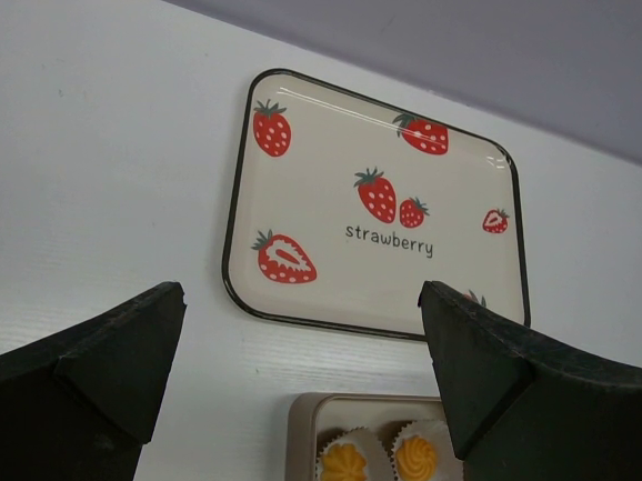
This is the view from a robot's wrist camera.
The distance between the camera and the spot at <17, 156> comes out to 349 mm.
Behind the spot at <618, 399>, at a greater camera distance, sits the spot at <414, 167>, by 455 mm.
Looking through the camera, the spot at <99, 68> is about 397 mm away.
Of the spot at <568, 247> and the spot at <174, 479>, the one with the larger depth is the spot at <568, 247>.
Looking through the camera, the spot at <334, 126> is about 479 mm away.
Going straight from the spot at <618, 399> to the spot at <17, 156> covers 420 mm.
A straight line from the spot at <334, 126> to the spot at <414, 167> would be 107 mm long.
